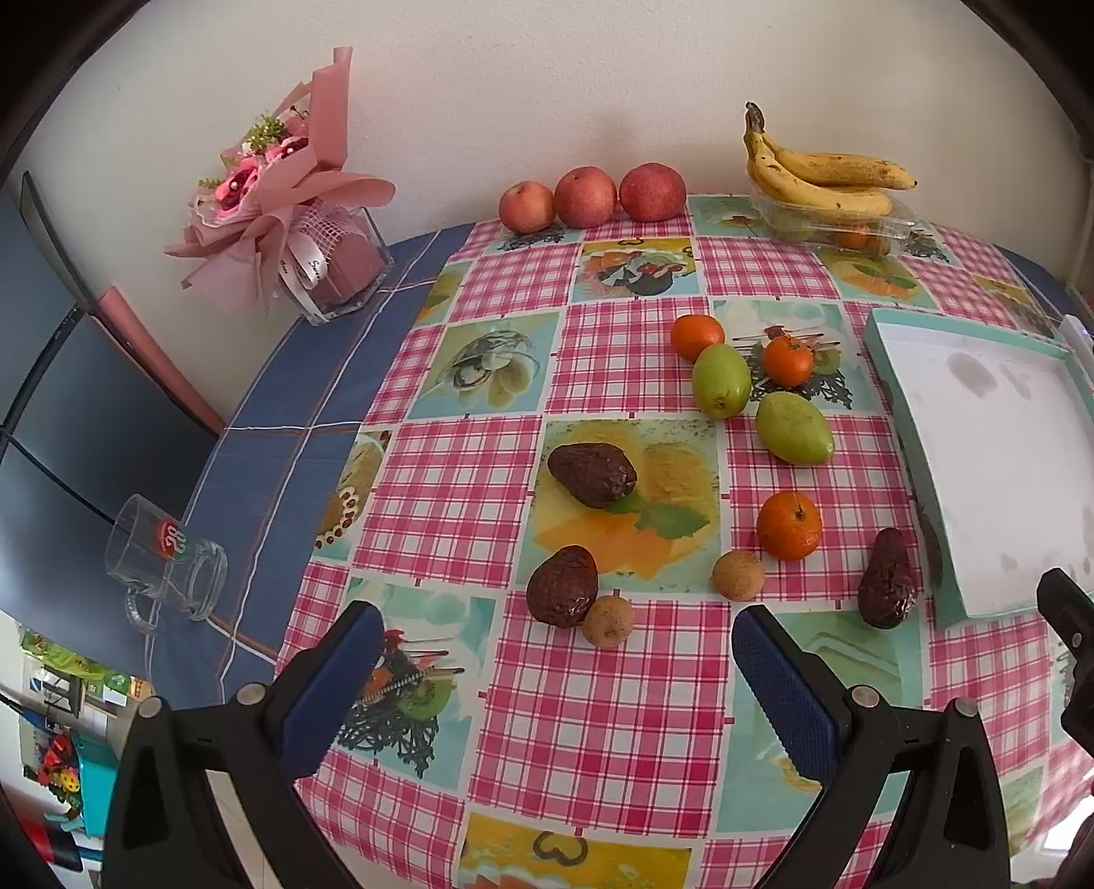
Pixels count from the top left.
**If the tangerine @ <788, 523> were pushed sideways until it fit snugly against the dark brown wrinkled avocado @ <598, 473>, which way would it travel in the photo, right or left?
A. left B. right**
A.

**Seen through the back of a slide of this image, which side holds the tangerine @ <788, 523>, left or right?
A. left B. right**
A.

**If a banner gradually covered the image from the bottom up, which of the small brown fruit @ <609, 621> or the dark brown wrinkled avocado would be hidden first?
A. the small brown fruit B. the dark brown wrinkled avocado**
A.

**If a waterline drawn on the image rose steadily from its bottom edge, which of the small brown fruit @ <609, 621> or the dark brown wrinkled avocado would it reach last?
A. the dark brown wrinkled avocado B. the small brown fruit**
A.

